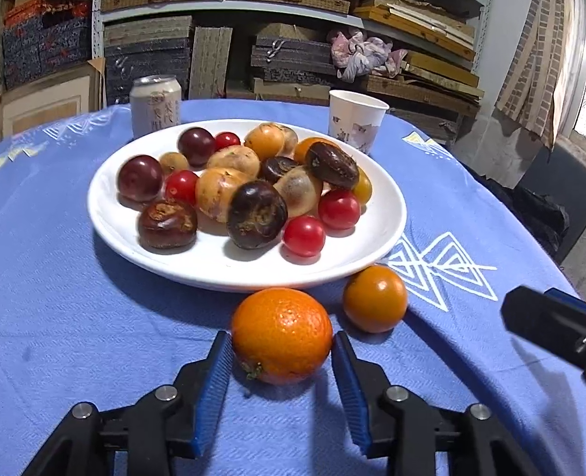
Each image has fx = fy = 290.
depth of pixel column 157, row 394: 69 millimetres
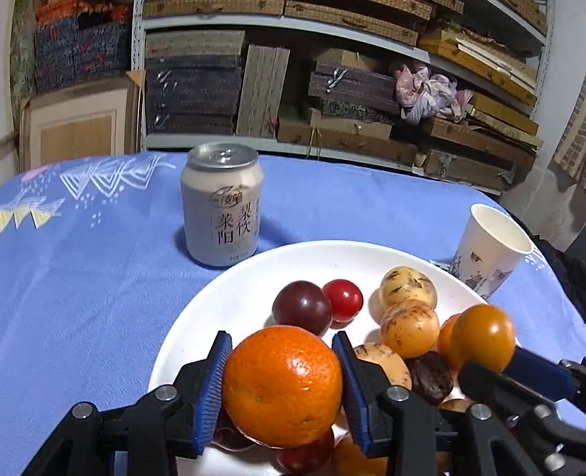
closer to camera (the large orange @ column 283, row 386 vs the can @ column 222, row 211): The large orange
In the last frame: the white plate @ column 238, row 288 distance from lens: 177 millimetres
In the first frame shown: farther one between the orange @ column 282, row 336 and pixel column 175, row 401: The orange @ column 282, row 336
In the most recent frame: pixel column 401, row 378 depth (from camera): 130 millimetres
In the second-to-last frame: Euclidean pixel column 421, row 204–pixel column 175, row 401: 302 millimetres
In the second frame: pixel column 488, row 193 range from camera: 1250 millimetres
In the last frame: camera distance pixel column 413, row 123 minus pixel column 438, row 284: 803 millimetres
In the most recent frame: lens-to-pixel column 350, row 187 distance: 371 millimetres
